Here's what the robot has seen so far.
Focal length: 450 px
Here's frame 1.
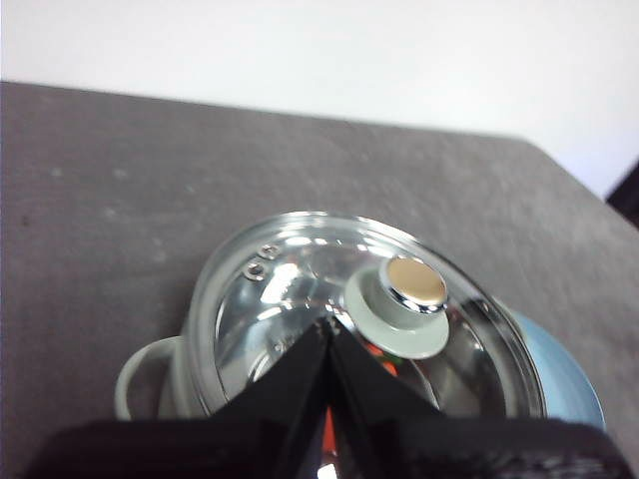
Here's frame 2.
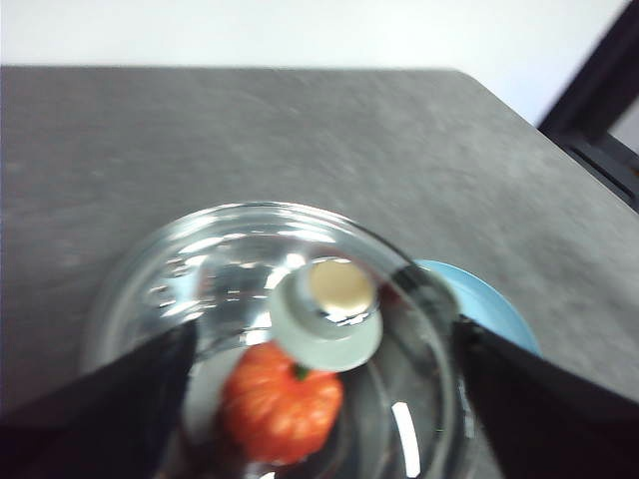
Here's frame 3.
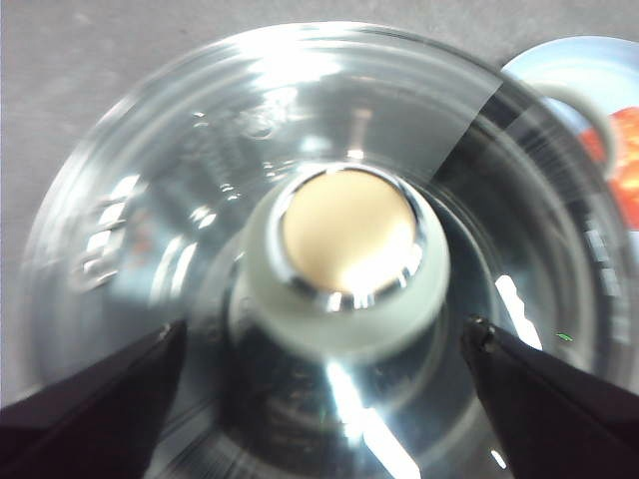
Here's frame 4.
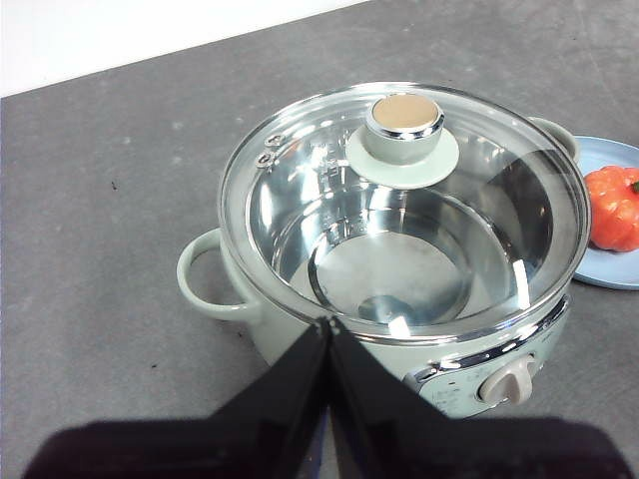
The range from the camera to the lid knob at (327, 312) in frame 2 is twenty-three centimetres.
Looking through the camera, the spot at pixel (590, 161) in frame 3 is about nineteen centimetres away.
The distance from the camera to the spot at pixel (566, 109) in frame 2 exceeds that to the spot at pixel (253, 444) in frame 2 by one hundred three centimetres.
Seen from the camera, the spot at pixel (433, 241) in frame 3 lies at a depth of fourteen centimetres.
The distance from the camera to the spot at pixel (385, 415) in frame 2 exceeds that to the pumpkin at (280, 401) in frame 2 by seven centimetres.
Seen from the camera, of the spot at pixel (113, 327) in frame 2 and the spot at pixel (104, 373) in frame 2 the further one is the spot at pixel (113, 327) in frame 2.
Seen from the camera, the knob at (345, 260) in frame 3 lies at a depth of thirteen centimetres.
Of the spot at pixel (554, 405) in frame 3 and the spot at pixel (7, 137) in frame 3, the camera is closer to the spot at pixel (554, 405) in frame 3.
